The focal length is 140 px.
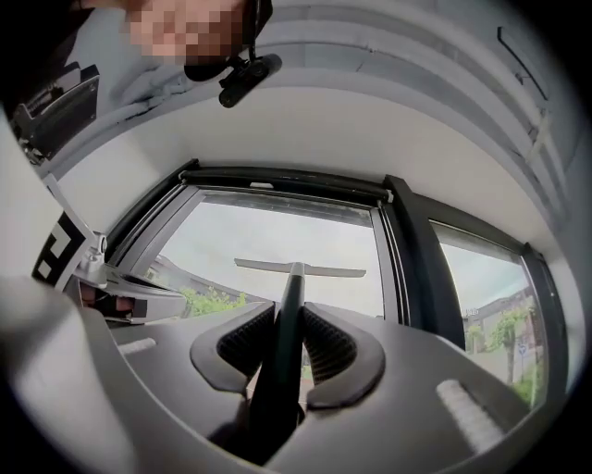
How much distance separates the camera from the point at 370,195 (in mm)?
392

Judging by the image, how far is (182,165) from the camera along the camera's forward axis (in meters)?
0.52

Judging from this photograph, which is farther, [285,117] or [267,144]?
[267,144]

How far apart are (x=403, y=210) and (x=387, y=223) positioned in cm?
6.3

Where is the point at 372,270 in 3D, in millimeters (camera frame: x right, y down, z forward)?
(213, 100, 345)

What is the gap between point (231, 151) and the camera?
51.2 centimetres

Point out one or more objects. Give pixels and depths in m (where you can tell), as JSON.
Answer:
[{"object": "pale blade", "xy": [326, 271]}, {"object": "window glass", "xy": [277, 241]}, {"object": "squeegee", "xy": [292, 296], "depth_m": 0.115}]

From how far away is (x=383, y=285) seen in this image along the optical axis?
0.30 m

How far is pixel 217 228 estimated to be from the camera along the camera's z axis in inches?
18.01

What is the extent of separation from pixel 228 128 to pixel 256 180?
0.27m

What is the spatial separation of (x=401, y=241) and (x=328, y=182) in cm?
26.3

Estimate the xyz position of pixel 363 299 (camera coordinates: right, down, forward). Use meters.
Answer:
(0.170, 0.161, 0.304)

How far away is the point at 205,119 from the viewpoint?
1.352ft

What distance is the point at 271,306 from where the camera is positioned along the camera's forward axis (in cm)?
9.3

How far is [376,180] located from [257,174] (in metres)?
0.45

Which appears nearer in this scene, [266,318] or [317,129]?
[266,318]

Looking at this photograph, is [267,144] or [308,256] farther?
[267,144]

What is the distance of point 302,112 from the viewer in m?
0.36
